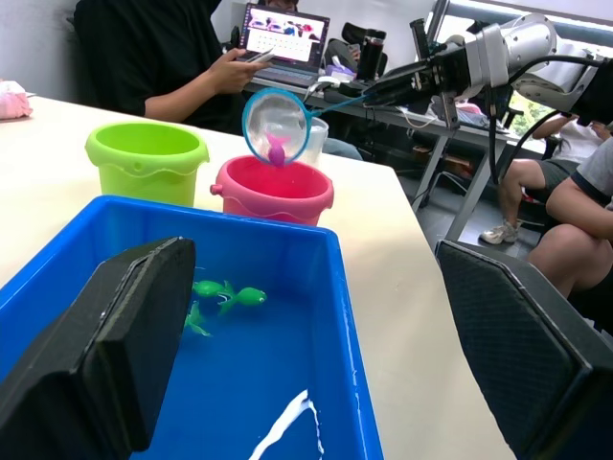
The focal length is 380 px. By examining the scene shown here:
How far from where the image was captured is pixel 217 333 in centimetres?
27.2

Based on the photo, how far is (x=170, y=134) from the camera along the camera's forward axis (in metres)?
0.406

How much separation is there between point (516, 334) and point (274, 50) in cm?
145.3

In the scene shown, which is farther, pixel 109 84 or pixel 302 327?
pixel 109 84

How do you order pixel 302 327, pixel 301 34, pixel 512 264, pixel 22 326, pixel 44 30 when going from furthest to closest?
pixel 301 34
pixel 44 30
pixel 302 327
pixel 22 326
pixel 512 264

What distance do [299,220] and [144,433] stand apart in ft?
0.873

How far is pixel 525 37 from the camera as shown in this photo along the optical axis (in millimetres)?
345

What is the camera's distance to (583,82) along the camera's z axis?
36.5cm

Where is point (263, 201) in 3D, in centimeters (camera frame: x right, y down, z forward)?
(-3.3, -2.4, 31.5)

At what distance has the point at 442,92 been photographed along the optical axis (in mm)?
356

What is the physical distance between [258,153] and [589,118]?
0.345 metres

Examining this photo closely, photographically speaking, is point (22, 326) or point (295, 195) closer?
point (22, 326)

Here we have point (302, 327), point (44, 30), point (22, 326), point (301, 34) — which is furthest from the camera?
point (301, 34)

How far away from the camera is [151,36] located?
2.853ft

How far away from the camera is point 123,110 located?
870 mm

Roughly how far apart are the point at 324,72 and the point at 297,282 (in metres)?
1.234

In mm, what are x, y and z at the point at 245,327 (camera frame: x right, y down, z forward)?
(-43, 73, 283)

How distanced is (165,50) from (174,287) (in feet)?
3.188

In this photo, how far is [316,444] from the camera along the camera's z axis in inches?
8.32

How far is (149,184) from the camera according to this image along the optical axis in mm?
348

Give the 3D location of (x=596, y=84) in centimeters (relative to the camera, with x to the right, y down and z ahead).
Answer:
(28.6, -14.2, 36.0)

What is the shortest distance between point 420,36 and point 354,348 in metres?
0.300

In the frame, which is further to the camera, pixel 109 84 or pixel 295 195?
pixel 109 84
